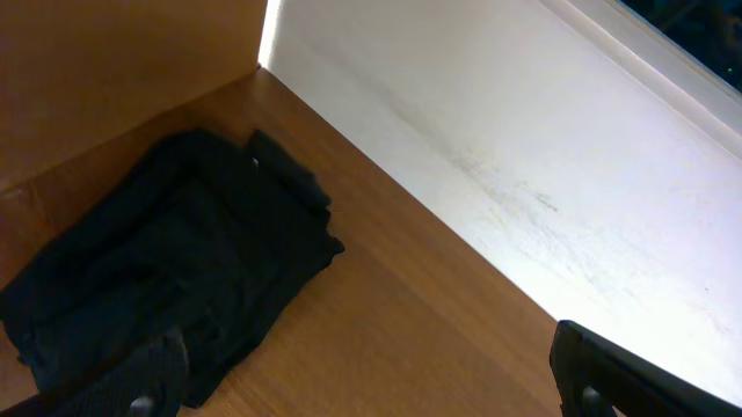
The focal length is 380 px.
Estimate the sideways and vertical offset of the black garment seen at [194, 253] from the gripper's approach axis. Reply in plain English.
Move the gripper 19.8 centimeters left and 15.7 centimeters down.

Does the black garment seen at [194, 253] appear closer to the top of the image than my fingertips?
Yes.

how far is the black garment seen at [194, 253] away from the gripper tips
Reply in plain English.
Roughly 38.0 centimeters.

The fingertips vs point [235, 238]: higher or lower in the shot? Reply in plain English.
The fingertips are lower in the shot.

